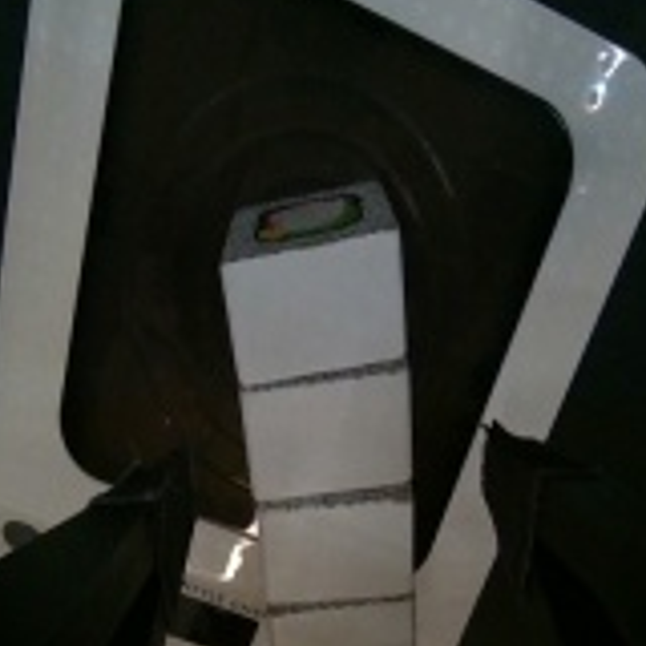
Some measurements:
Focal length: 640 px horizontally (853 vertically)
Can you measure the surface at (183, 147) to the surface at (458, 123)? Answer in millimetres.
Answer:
75 mm
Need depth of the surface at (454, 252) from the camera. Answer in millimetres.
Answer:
185 mm
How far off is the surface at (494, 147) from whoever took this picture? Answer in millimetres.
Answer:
178 mm
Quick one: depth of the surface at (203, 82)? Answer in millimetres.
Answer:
174 mm
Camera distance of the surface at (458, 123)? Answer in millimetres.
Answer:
176 mm
